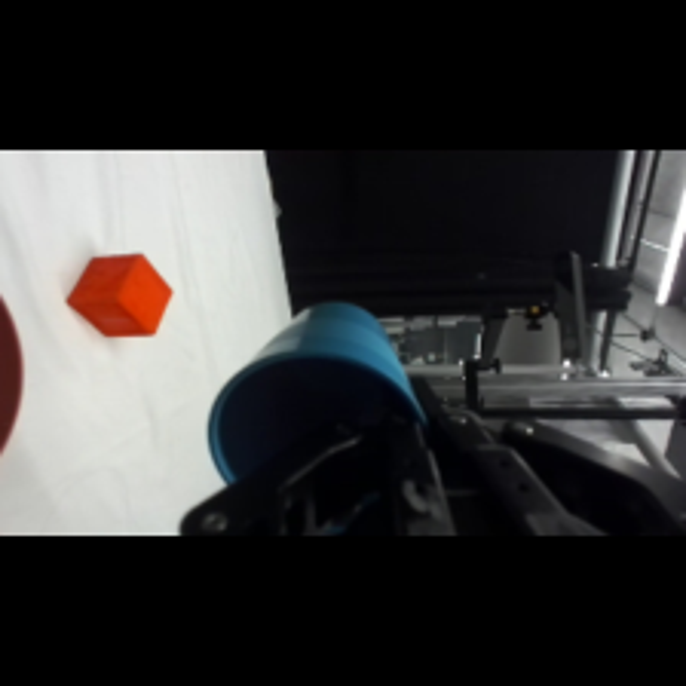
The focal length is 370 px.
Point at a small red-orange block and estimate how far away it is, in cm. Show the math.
Position in the image: (120, 295)
Edges: (96, 324), (152, 268)
Span in pixels = sqrt((152 - 96)^2 + (324 - 268)^2) = 79 px
Real span: about 7.1 cm
Distance = focal length * real span / span in pixels = 370 * 7.1 / 79 = 33.3 cm
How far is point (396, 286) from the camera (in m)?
1.61
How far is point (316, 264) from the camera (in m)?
1.57
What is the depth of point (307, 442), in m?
0.11
